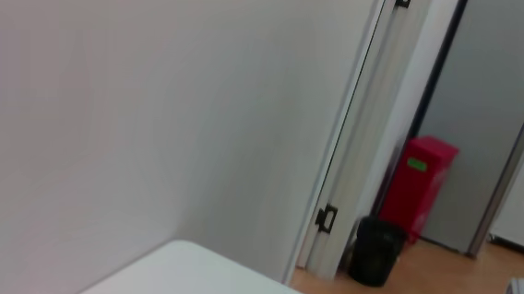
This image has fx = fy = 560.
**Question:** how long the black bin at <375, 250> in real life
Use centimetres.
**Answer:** approx. 29.0 centimetres

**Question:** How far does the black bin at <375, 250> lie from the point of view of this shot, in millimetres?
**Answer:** approx. 2359 millimetres

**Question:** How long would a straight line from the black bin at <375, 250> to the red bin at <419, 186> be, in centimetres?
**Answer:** approx. 50.2 centimetres

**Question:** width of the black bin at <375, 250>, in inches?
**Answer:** approx. 7.3 inches

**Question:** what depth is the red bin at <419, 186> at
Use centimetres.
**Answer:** approx. 269.3 centimetres

